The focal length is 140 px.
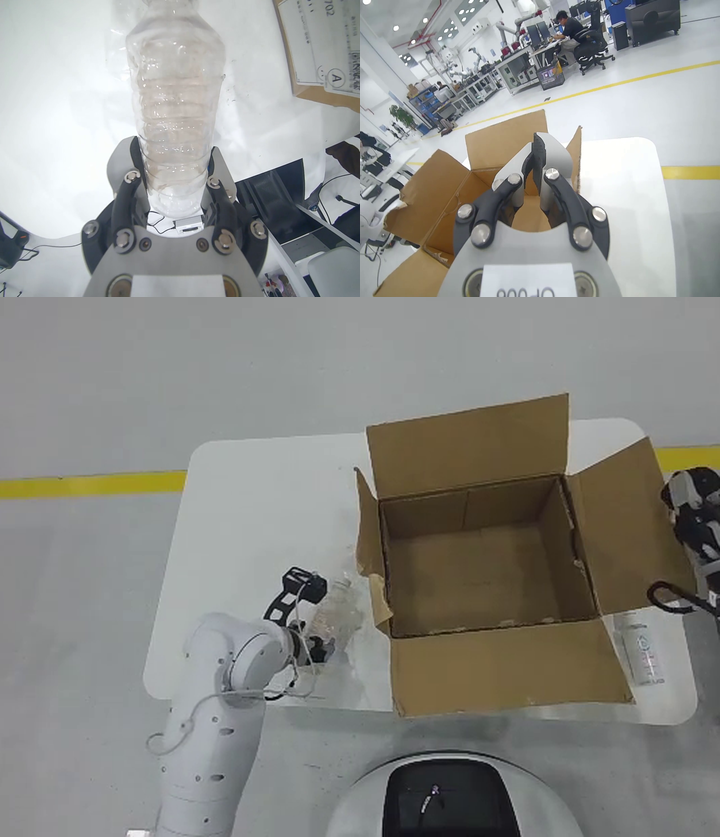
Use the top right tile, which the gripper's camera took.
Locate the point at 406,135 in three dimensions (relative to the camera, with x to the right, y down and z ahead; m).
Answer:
(-5.528, -0.223, 5.363)

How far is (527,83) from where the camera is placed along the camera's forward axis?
3.31 metres

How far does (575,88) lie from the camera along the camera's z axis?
2358mm

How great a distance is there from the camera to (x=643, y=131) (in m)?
1.15

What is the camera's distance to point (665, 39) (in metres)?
2.19

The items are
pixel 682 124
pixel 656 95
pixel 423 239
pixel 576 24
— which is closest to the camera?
pixel 423 239

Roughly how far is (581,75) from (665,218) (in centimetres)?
279.9

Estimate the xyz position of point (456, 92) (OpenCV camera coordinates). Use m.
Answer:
(-2.884, -1.730, 4.682)

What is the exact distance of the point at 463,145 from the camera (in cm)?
273.0

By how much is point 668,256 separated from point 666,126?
1.24 metres

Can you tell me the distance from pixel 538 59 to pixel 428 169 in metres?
3.17

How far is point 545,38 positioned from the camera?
2.85m

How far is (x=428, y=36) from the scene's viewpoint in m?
6.42

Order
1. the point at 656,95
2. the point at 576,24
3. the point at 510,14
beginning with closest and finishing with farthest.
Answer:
the point at 656,95, the point at 576,24, the point at 510,14

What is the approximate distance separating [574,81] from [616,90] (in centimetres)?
98.1

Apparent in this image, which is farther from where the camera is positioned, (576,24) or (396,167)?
(576,24)

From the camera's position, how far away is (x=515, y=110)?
9.213ft

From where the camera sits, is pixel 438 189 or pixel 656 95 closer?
pixel 438 189

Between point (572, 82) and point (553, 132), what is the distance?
138.5 centimetres

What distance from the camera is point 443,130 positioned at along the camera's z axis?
4084 millimetres

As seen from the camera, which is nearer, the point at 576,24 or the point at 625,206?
the point at 625,206

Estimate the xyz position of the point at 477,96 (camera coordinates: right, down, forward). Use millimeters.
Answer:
(-2101, -1556, 4624)

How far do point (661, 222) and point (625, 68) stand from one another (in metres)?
2.51
